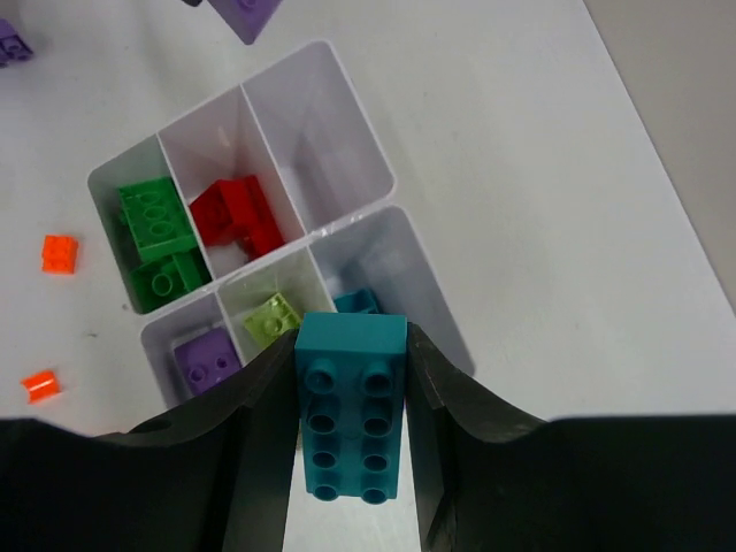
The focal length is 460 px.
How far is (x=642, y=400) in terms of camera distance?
1.231 feet

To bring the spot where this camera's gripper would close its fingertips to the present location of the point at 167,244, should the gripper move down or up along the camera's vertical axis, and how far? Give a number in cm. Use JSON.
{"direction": "up", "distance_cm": 3.9}

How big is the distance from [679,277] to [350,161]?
333 mm

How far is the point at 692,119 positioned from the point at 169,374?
1.518 feet

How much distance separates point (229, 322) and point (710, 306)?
42.1 centimetres

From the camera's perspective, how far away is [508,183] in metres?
0.40

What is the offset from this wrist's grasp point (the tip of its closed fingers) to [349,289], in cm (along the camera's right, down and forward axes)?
(-1.0, -1.2, 18.7)

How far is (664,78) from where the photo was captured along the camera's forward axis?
0.41m

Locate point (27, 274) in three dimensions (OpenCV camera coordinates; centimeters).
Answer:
(-23.1, -0.3, 30.2)

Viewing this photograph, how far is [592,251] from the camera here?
1.305ft

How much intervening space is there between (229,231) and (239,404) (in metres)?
0.22

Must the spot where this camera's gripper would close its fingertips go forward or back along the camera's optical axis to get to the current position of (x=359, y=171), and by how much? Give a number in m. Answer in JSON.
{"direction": "forward", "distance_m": 0.110}

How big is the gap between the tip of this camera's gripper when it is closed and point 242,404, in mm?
66

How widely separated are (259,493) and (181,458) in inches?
1.57

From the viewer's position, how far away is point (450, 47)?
1.365 feet

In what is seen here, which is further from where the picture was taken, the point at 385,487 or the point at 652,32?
the point at 652,32

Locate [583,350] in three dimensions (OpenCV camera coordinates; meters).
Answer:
(0.177, 0.059, 0.375)

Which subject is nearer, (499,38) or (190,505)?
(190,505)

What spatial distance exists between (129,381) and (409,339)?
248 mm

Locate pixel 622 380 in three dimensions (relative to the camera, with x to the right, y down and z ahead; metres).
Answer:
(0.210, 0.084, 0.376)

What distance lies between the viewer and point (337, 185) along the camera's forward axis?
30.5 cm

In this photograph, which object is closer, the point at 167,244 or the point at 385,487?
the point at 385,487

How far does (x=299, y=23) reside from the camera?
38.9 cm

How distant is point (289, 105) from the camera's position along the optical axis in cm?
27.8

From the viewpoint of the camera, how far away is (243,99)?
0.24 metres

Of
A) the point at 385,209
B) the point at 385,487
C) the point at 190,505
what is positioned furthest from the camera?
the point at 385,209

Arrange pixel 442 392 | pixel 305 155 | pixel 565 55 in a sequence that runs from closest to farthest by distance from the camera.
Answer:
pixel 442 392, pixel 305 155, pixel 565 55
